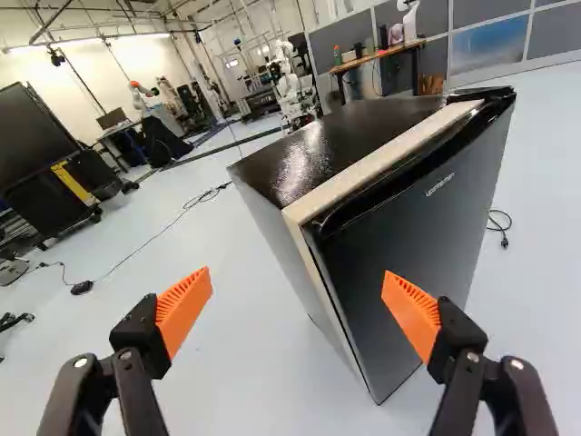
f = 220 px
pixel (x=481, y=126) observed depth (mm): 357
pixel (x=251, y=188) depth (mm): 422
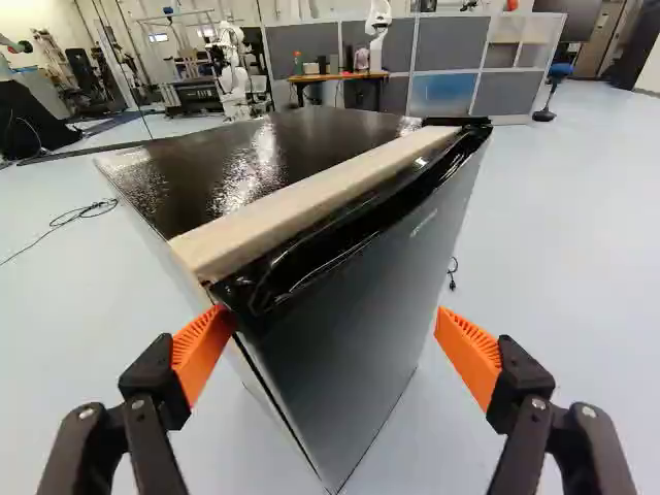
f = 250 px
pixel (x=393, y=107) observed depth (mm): 3186
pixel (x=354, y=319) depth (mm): 276
